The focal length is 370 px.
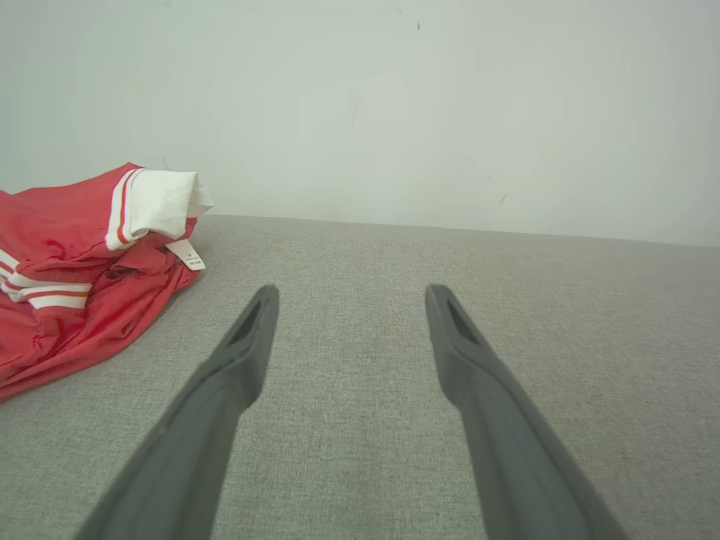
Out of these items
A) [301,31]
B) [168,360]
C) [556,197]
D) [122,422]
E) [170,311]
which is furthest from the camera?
[556,197]

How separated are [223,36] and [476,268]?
20.09 inches

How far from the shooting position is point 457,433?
0.696ft

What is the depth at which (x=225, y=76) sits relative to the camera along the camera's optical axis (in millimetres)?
574

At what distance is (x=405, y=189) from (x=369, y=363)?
0.46 m

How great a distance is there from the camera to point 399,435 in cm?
21.0

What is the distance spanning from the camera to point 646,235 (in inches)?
26.88

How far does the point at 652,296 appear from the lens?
13.56 inches

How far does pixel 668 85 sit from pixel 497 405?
750 millimetres

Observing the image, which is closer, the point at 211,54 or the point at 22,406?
the point at 22,406

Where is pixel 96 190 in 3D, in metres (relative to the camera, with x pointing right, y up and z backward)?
(-0.228, 0.070, -0.305)

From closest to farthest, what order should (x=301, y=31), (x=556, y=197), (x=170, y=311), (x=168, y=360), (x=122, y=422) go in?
(x=122, y=422) < (x=168, y=360) < (x=170, y=311) < (x=301, y=31) < (x=556, y=197)

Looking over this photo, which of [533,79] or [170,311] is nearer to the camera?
[170,311]

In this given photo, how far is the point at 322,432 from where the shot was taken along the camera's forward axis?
208 mm

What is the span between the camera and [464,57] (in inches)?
22.09

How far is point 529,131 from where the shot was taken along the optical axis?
1.995 ft

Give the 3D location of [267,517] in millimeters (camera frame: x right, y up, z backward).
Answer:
(-46, -123, -170)

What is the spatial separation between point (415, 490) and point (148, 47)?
0.69 metres

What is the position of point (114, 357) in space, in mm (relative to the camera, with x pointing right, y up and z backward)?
(-173, -62, -244)

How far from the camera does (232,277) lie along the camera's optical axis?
34.0 cm

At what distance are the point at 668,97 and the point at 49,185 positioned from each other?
1.07m

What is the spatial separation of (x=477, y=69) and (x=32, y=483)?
2.217ft

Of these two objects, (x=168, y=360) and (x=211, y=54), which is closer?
(x=168, y=360)
